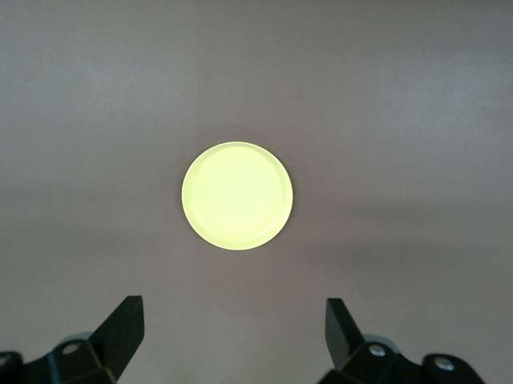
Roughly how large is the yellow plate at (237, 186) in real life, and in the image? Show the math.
Physical size ≈ 18.3 cm
Edge pixels: (182, 195), (292, 195)
Apparent size = 292 − 182 = 110 px
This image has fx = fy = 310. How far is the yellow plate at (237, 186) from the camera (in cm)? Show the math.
Distance = focal length × physical size / apparent size = 310 × 18.3 / 110 = 51.6 cm
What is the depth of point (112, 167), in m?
0.52
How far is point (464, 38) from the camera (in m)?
0.48
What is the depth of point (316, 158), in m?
0.52
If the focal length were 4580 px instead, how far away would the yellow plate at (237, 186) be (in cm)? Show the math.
Distance = focal length × physical size / apparent size = 4580 × 18.3 / 110 = 761.9 cm
